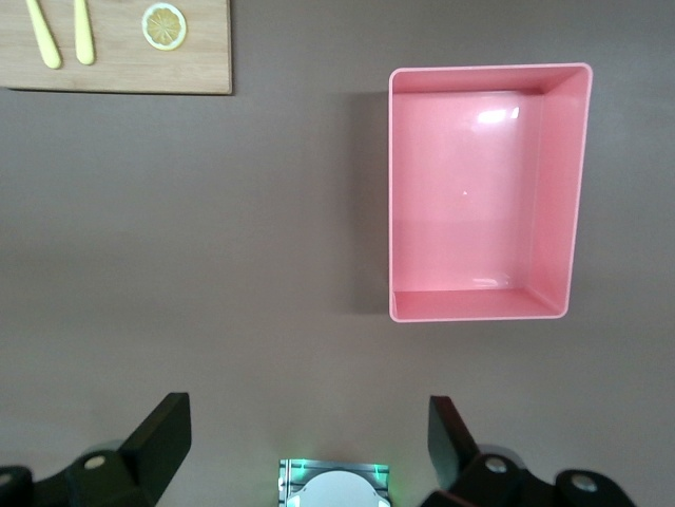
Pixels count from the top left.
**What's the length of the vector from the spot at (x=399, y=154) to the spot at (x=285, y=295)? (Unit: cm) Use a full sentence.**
The spot at (x=399, y=154) and the spot at (x=285, y=295) are 27.9cm apart.

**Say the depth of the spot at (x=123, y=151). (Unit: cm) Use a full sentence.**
The range from the camera to the spot at (x=123, y=151) is 60.6cm.

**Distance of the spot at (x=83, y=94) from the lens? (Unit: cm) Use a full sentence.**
The spot at (x=83, y=94) sits 58.8cm from the camera.

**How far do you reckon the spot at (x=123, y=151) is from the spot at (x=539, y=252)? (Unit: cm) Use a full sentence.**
The segment joining the spot at (x=123, y=151) and the spot at (x=539, y=252) has a length of 63.9cm.

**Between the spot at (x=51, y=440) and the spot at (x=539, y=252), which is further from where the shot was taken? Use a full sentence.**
Of the pair the spot at (x=539, y=252) and the spot at (x=51, y=440), the one farther out is the spot at (x=51, y=440).

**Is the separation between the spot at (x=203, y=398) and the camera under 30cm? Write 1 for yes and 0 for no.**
0

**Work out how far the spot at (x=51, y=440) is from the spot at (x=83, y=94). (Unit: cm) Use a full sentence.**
The direct distance between the spot at (x=51, y=440) and the spot at (x=83, y=94) works out to 59.8cm.

